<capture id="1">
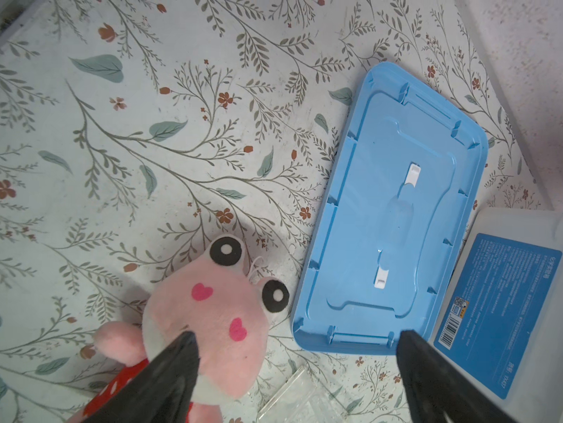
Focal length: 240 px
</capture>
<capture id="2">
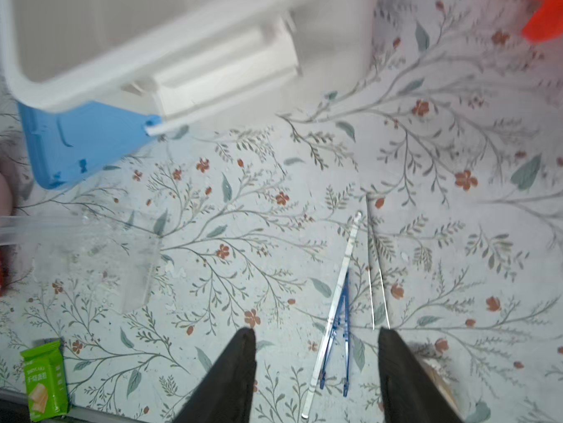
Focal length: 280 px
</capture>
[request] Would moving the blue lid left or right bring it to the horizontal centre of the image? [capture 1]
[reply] Left.
